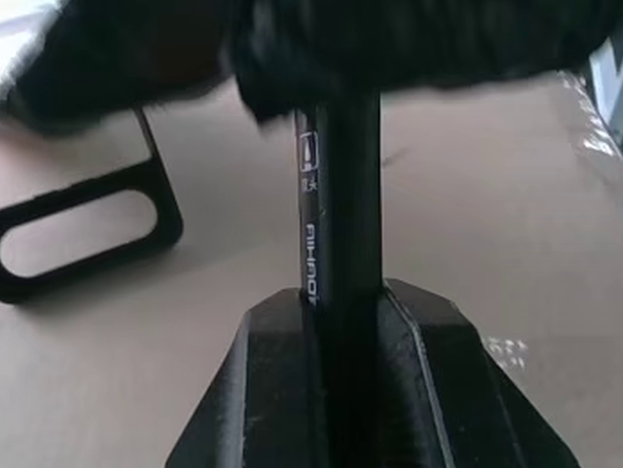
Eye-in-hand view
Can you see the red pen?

no

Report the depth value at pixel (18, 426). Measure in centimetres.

Somewhere near 22.0 cm.

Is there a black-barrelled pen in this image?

yes

